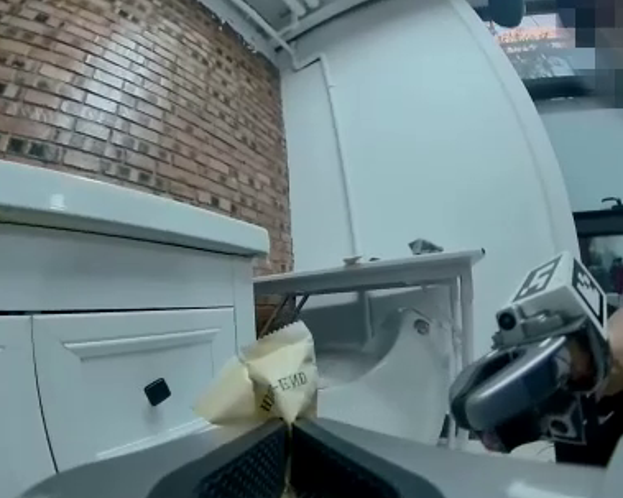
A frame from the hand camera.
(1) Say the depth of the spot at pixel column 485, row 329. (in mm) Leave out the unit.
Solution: 878
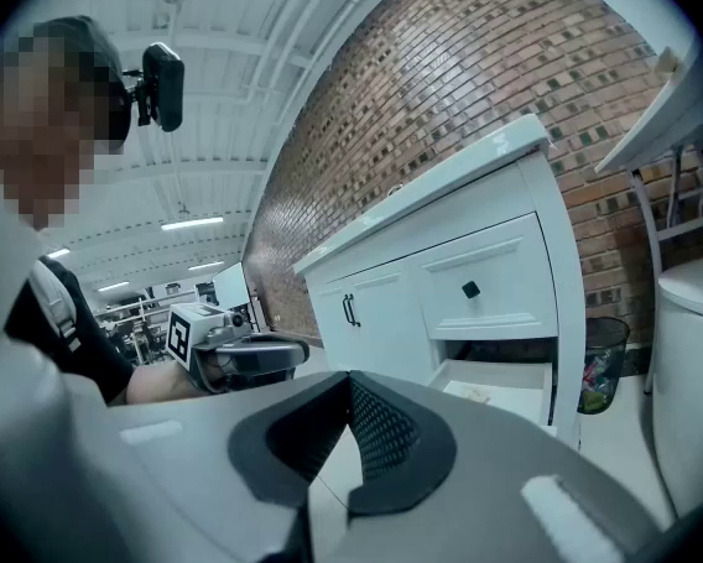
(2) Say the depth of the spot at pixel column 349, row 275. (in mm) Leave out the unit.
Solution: 667
